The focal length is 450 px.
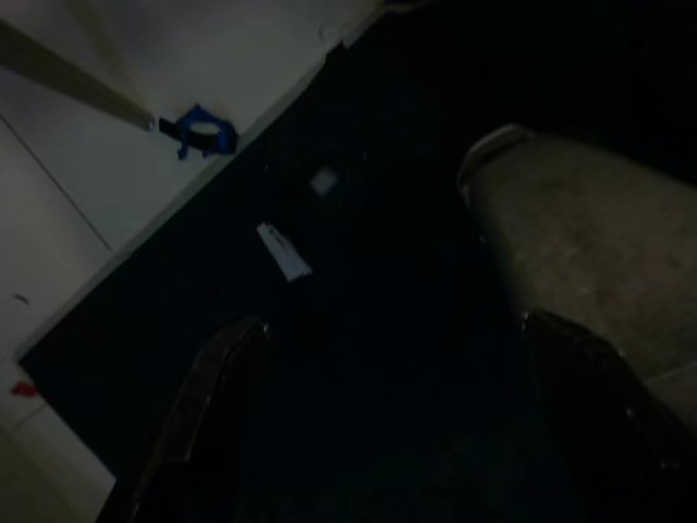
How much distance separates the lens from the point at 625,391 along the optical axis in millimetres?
73

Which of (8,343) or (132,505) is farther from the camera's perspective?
(8,343)

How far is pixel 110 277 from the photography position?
1.553 ft

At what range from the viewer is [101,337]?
501 mm

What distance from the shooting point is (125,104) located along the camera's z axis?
39.3 cm

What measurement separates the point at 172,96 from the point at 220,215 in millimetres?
120

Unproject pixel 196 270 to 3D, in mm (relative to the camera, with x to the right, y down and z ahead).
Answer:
(-159, 11, 449)

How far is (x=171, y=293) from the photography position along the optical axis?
18.21 inches

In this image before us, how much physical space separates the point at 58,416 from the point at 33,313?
0.145 meters

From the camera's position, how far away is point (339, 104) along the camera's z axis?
399mm

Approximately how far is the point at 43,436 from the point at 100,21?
50.8 cm

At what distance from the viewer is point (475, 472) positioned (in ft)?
1.504

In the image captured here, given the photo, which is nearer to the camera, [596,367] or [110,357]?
[596,367]

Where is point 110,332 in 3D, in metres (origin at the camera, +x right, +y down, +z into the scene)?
(-0.273, 0.082, 0.496)

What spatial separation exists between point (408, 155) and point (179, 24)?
244 millimetres

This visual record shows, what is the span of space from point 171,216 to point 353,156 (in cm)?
19.2

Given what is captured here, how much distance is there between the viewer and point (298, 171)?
41.3cm

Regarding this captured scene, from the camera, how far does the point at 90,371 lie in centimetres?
52.2

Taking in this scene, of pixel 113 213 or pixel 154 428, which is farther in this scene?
pixel 113 213

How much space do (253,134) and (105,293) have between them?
0.244m

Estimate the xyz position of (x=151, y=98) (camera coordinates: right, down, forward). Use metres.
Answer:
(-0.192, -0.154, 0.422)
